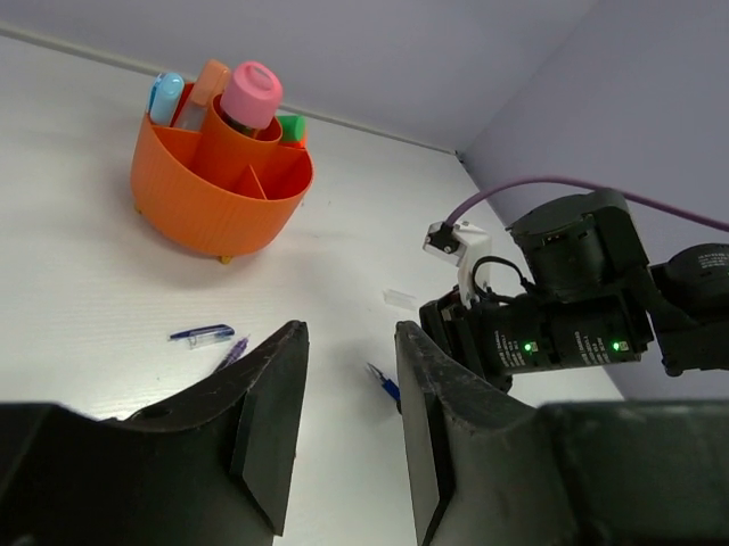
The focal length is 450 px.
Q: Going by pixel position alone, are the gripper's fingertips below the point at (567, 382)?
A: no
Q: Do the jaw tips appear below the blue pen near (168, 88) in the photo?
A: yes
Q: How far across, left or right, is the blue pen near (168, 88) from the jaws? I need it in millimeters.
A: 137 left
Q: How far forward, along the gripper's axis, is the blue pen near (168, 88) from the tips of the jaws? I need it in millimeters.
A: 226
